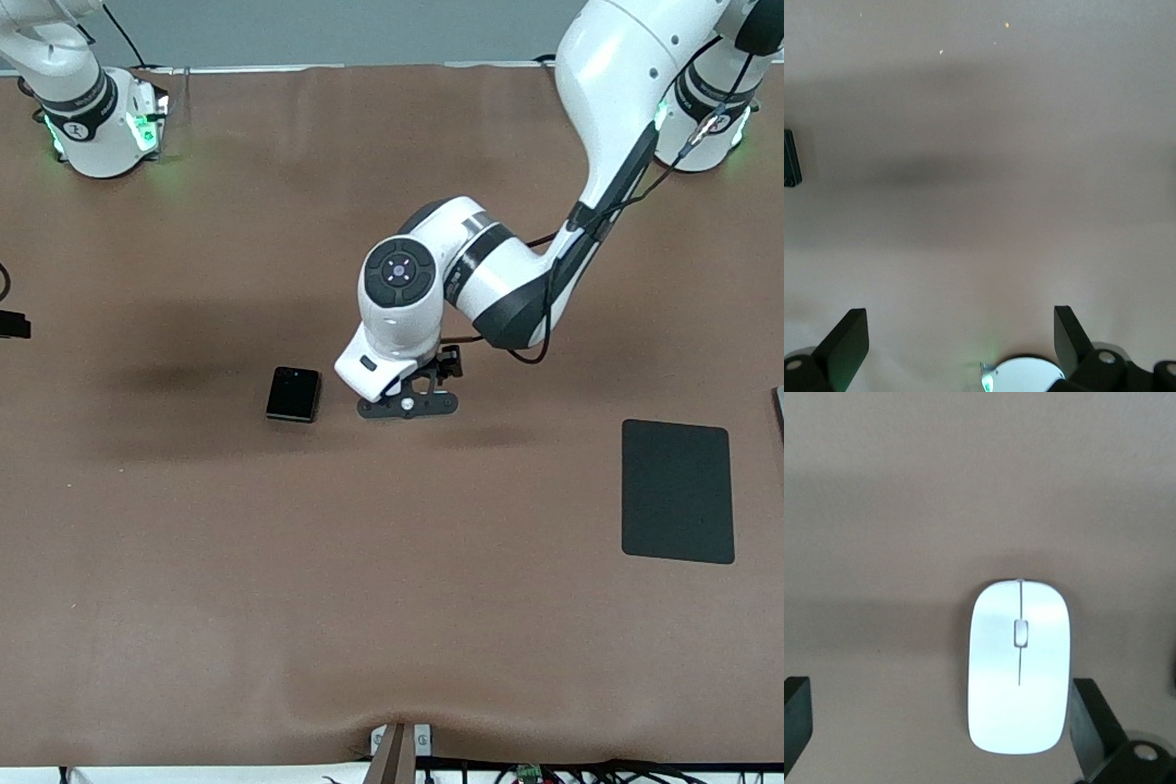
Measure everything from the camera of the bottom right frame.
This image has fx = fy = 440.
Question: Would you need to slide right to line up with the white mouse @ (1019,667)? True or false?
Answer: True.

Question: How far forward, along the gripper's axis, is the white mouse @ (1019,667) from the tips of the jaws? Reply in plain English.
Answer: Along the tool axis, the white mouse @ (1019,667) sits beyond the tool tip by 80 millimetres.

